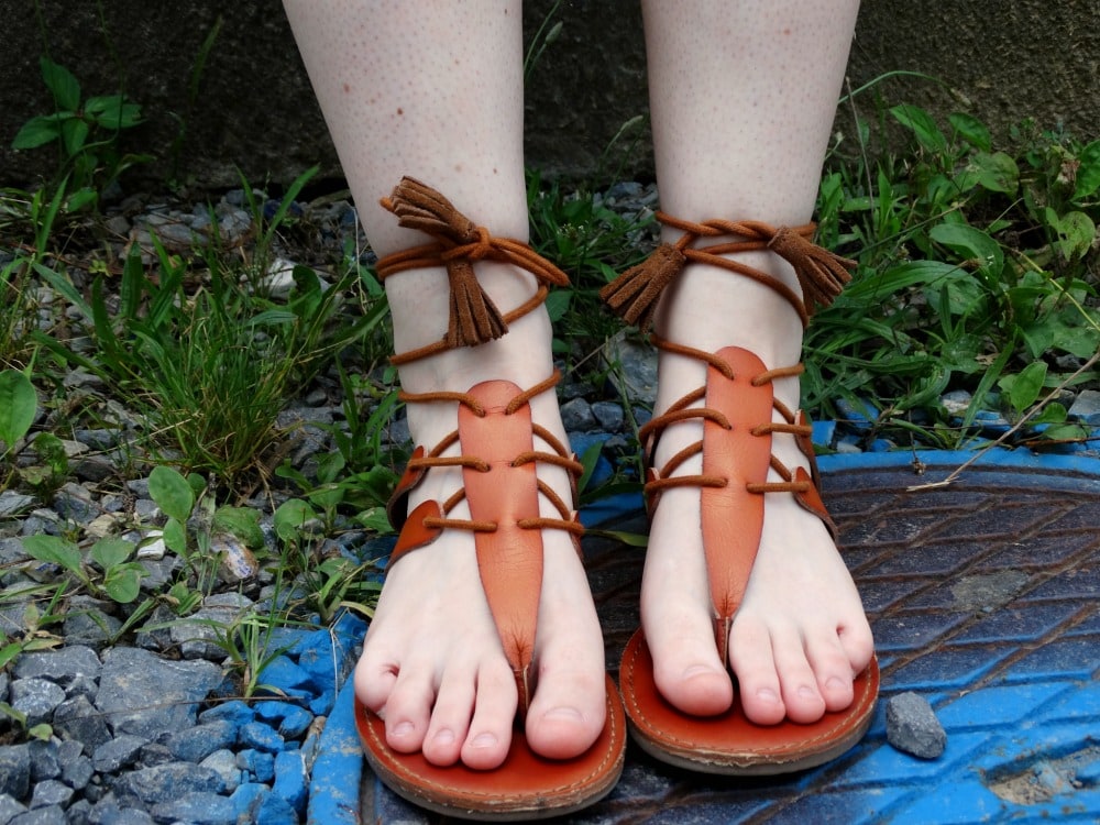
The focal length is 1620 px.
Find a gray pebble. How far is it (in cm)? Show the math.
Position in the image: (59, 664)
Edges: (15, 667), (99, 662)
Size in the image = sqrt((99 - 15)^2 + (667 - 662)^2) = 84 px
Real size: about 3.5 cm
Depth = focal length * real size / size in the image = 1620 * 3.5 / 84 = 67.5 cm
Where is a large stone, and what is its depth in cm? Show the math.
Position in the image: (152, 691)
Edges: (96, 694), (217, 684)
Size in the image = sqrt((217 - 96)^2 + (694 - 684)^2) = 121 px
Real size: about 5.0 cm
Depth = focal length * real size / size in the image = 1620 * 5.0 / 121 = 66.9 cm
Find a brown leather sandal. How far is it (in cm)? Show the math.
Position in the image: (739, 495)
Edges: (730, 222), (739, 772)
Size in the image = sqrt((739 - 730)^2 + (772 - 222)^2) = 550 px
Real size: about 23.1 cm
Depth = focal length * real size / size in the image = 1620 * 23.1 / 550 = 68.0 cm
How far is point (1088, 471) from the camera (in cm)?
81.2
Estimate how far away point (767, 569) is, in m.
0.664
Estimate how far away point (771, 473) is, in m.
0.695
